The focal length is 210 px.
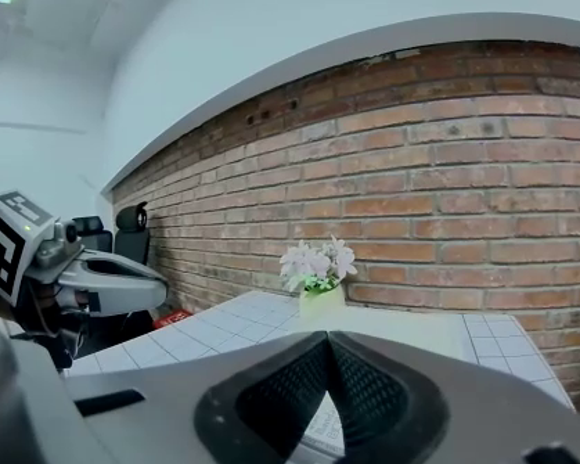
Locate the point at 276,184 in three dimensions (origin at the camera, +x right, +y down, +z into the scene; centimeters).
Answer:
(-4.9, -15.9, 70.2)

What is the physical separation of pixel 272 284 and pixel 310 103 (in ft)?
2.062

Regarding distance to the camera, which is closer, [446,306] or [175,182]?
[446,306]

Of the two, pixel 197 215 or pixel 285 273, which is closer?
pixel 285 273

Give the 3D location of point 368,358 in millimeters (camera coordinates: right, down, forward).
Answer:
(28, 48, 67)

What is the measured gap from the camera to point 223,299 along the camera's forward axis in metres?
0.934

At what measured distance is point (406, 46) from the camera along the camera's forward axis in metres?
0.373

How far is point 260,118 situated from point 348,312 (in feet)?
2.362

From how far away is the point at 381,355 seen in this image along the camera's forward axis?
0.068 m

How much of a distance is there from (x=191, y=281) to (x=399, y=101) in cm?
120.7

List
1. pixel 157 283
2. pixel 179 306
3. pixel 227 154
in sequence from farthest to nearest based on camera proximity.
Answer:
1. pixel 179 306
2. pixel 227 154
3. pixel 157 283

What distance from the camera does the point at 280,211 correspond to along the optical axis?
0.697m

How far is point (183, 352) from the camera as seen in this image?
1.387 ft

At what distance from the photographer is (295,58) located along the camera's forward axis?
0.475 meters

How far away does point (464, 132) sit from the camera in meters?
0.365

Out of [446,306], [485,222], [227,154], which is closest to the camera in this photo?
[485,222]

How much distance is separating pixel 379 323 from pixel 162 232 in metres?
1.336

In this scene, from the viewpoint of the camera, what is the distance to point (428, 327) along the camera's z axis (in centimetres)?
38.3

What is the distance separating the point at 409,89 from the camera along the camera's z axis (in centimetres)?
42.9

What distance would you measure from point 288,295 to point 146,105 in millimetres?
1283

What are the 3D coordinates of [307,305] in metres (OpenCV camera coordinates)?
(0.042, 0.182, 0.499)

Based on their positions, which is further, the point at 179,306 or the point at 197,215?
the point at 179,306

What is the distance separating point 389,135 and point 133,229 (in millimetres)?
1451
